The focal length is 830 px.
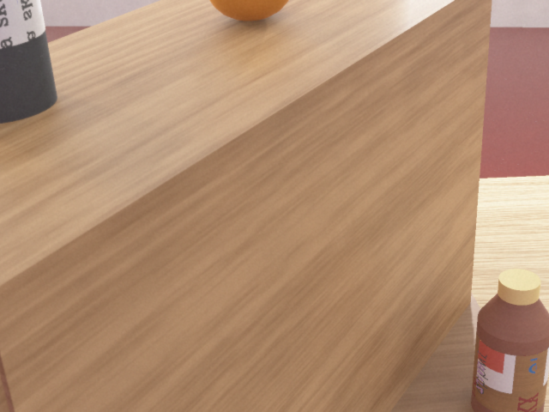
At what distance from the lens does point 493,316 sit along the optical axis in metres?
0.634

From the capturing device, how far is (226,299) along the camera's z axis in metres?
0.430

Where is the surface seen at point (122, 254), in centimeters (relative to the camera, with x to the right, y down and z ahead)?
(-6.4, 2.1, 35.1)

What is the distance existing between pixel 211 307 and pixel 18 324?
0.423 ft

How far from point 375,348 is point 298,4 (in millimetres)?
264

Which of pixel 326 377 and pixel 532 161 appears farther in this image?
pixel 532 161

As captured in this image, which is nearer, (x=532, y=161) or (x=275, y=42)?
(x=275, y=42)

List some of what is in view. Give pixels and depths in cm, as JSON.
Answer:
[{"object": "bottle", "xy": [512, 347], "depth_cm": 62.5}]

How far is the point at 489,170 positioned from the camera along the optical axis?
2.546m

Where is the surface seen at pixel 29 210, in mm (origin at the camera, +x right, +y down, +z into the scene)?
(-103, 2, 347)

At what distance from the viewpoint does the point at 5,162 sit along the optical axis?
0.393 meters

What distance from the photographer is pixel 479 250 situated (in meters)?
0.908

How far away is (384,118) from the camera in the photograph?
1.808ft

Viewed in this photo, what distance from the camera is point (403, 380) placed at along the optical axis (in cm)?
69.7

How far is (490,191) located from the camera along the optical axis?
102.7 cm

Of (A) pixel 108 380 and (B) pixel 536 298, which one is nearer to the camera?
(A) pixel 108 380

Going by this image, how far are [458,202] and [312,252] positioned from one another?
10.09 inches

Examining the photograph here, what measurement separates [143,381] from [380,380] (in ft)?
1.009
